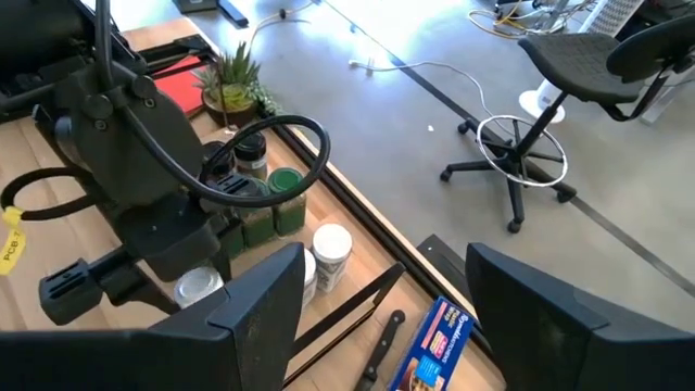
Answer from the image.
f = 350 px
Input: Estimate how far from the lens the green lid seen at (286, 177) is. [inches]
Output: 17.6 inches
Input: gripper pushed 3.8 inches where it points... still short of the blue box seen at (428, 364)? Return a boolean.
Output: true
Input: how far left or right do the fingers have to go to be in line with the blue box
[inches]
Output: right: 3.2 inches
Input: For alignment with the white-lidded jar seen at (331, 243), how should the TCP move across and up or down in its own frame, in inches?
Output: left: 1.5 inches, down: 5.4 inches
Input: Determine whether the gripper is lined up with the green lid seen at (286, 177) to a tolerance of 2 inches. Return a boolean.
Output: false
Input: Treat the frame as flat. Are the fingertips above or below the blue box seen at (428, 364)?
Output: above
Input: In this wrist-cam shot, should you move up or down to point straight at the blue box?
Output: down
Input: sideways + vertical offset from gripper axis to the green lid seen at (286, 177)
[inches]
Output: left: 3.8 inches, down: 3.1 inches
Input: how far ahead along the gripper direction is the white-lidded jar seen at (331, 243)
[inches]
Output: 10.4 inches
